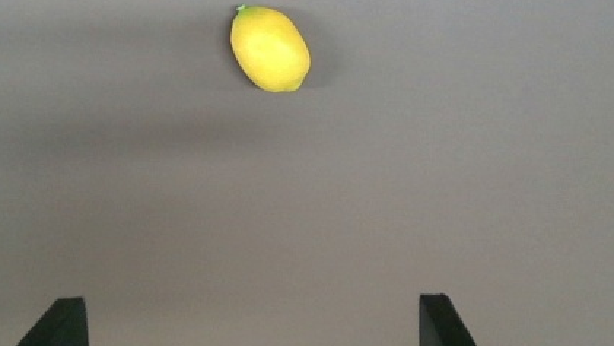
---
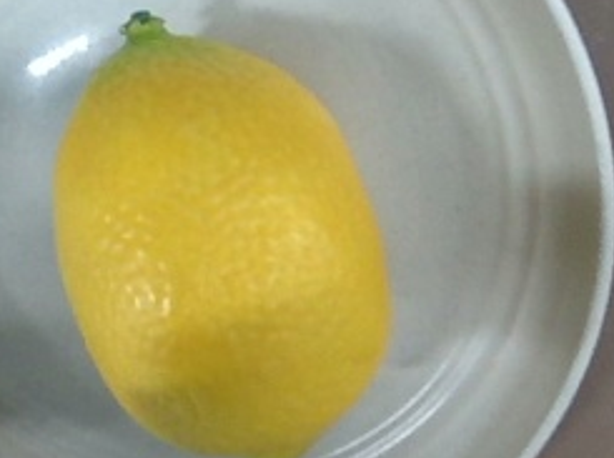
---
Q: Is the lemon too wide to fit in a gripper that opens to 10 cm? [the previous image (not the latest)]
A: No.
